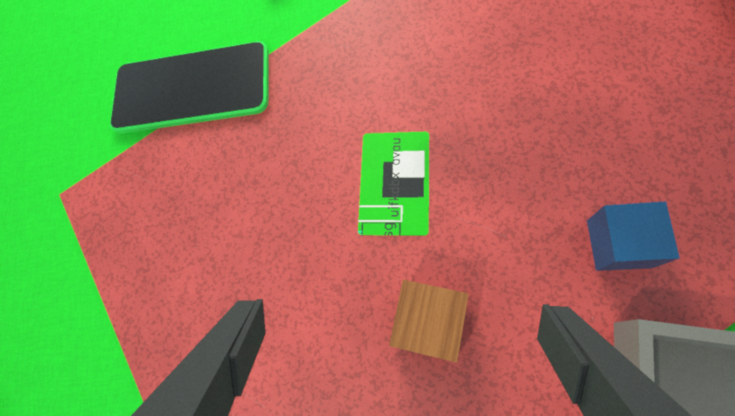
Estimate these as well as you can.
the phone at (191, 87) camera distance = 39.4 centimetres
the cube at (429, 320) depth from viewpoint = 26.9 centimetres
distance the surface at (625, 167) to the phone at (191, 87) = 36.4 centimetres
the card at (394, 185) distance from viewpoint = 34.2 centimetres
the surface at (147, 317) distance from viewpoint = 34.4 centimetres
farther one between the surface at (564, 219) and the surface at (131, 94) = The surface at (131, 94)
range to the surface at (625, 167) = 31.8 centimetres
